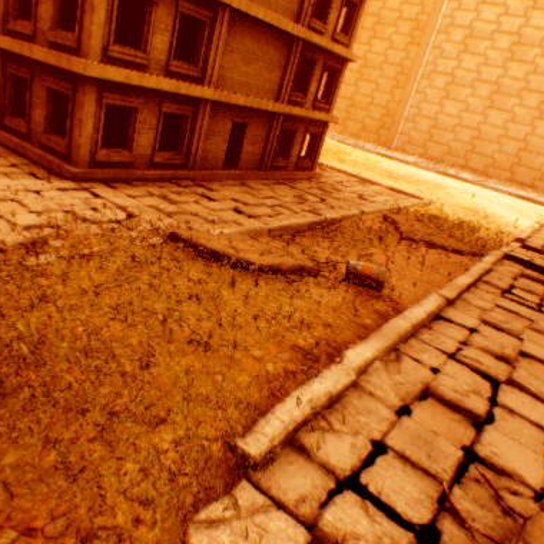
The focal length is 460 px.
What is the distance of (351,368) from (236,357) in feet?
5.74

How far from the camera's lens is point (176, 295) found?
276 inches

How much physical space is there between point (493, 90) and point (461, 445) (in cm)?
4430

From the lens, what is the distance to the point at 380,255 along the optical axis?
1498 centimetres

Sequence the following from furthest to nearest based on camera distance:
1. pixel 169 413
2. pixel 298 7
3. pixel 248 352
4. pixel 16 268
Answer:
pixel 298 7 > pixel 16 268 > pixel 248 352 > pixel 169 413

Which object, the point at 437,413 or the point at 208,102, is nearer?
the point at 437,413

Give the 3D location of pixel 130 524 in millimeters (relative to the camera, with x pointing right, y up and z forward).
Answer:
(-1204, -2137, 3789)

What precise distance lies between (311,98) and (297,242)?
11.5 m

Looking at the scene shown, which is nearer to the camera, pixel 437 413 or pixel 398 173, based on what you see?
pixel 437 413

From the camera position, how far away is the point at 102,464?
4233 millimetres

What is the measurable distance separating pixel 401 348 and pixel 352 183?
20.7 metres

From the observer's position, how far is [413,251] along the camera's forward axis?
53.2 ft

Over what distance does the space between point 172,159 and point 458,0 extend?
38.7 m

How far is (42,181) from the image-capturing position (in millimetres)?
12701

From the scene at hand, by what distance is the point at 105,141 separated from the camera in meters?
18.9

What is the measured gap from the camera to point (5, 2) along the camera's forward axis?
14.4m

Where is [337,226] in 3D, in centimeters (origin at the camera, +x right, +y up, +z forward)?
(221, 158, 1630)

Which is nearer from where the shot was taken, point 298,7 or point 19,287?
point 19,287

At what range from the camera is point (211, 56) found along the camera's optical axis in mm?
16169

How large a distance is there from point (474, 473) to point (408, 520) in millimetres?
1397

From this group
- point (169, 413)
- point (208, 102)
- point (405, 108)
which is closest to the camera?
point (169, 413)

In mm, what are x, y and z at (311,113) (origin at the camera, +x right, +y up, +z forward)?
(1838, 7775, 22743)

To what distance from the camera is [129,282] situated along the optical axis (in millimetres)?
7294
